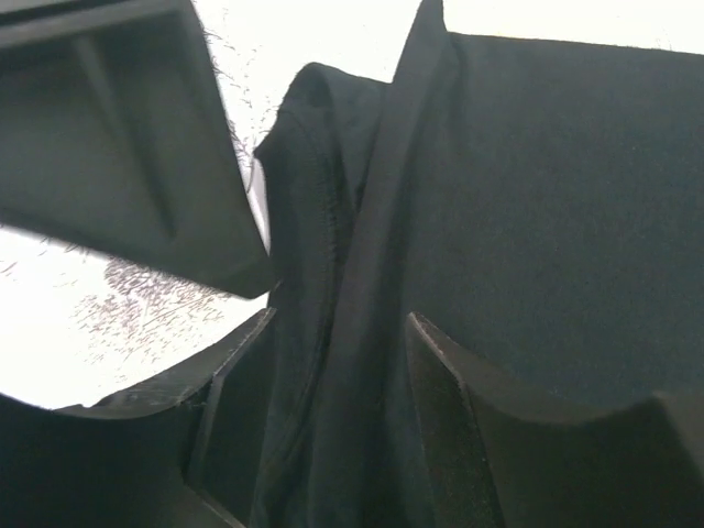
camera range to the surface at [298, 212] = 18.1 centimetres.
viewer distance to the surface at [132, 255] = 10.6 centimetres.
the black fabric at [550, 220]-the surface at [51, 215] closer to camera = The surface at [51, 215].
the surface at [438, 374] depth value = 9.7 centimetres.
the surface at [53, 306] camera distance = 19.1 centimetres.
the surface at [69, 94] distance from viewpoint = 9.0 centimetres.
